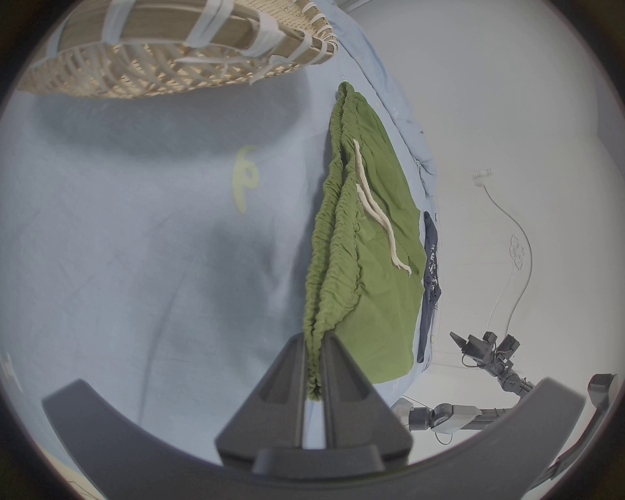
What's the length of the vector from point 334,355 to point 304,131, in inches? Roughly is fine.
8 inches.

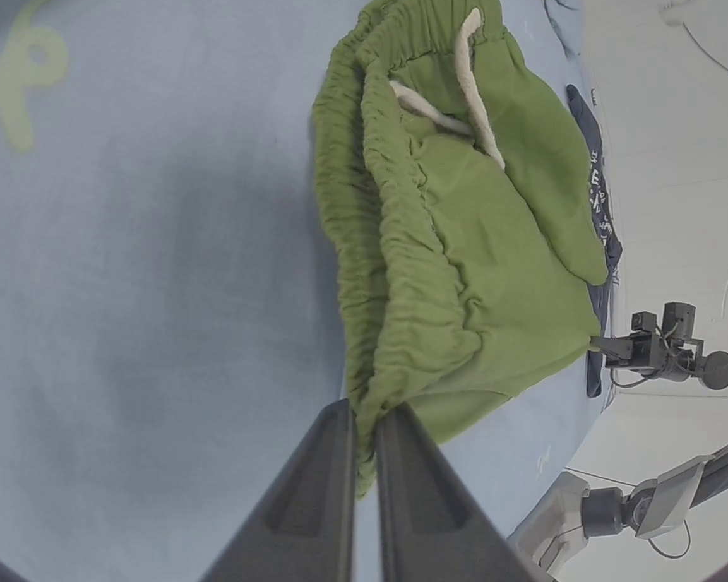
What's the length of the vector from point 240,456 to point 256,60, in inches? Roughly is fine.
6 inches.

